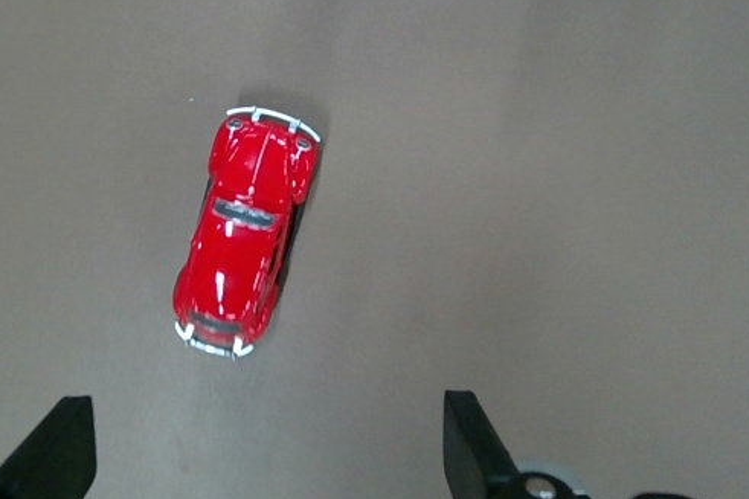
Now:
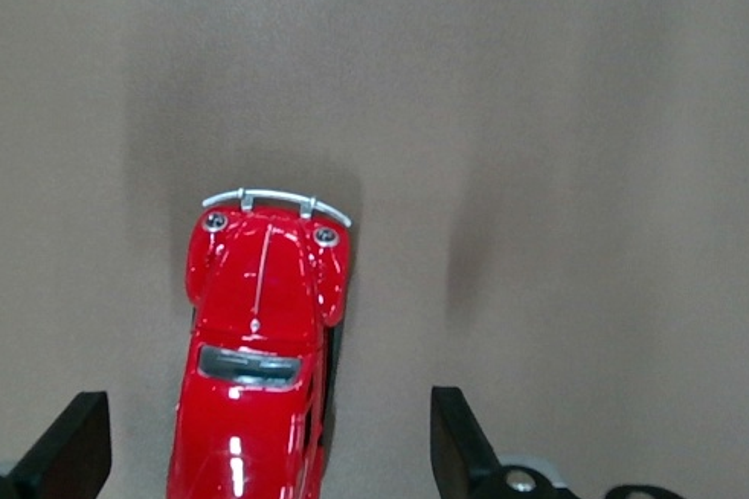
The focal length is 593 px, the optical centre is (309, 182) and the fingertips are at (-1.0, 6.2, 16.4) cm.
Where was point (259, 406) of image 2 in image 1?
[245, 237]
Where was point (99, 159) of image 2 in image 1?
[160, 73]
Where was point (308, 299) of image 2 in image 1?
[286, 183]
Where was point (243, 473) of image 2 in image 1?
[227, 281]
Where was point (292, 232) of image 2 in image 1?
[282, 139]
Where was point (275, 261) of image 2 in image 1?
[269, 154]
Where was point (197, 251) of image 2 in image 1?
[220, 141]
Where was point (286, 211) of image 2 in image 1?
[280, 125]
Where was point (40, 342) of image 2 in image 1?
[100, 190]
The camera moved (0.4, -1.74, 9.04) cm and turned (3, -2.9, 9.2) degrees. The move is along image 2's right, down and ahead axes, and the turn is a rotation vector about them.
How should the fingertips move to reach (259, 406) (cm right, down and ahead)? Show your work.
In image 1: (245, 237)
Lens distortion: small
With the camera's turn undone = (245, 237) rotated by (-3, 2.9, -9.2) degrees = (287, 275)
Parallax in y = 275 − 406 = -131 px
Pixels from centre = 275 − 182 = 93 px
Depth = (focal length × move down − pixels from centre × move ahead) / parallax = (593 × (-1.74) − 93 × 9.04) / (-131) = (-1031.82 − 840.72) / (-131) = -1872.54 / (-131) = 14.3 cm
Right of the camera = (x − centre x) × depth / focal length = (259 − 309) × 14.3 / 593 = -1.2 cm
Down from the camera = (y − centre y) × depth / focal length = (406 − 182) × 14.3 / 593 = 5.4 cm
Offset = (right, down, depth) − fingertips = (-1.2, 5.4, 14.3) − (-1.0, 6.2, 16.4) = (-0.2, -0.8, -2.1) cm
Between the fingers? yes
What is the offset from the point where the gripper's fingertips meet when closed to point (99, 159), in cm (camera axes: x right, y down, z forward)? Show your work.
In image 1: (160, 73)
Lens distortion: small
With the camera's turn undone = (160, 73) rotated by (-3, 2.9, -9.2) degrees = (180, 128)
Parallax in x = 180 − 99 = 81 px
Pixels from centre = 180 − 309 = -129 px
Depth = (focal length × move right − pixels from centre × move ahead) / parallax = (593 × 0.4 − (-129) × 9.04) / 81 = (237.2 − (-1166.16)) / 81 = 1403.36 / 81 = 17.3 cm
Right of the camera = (x − centre x) × depth / focal length = (99 − 309) × 17.3 / 593 = -6.1 cm
Down from the camera = (y − centre y) × depth / focal length = (159 − 182) × 17.3 / 593 = -0.7 cm
Offset = (right, down, depth) − fingertips = (-6.1, -0.7, 17.3) − (-1.0, 6.2, 16.4) = (-5.1, -6.9, 0.9) cm
Between the fingers? no
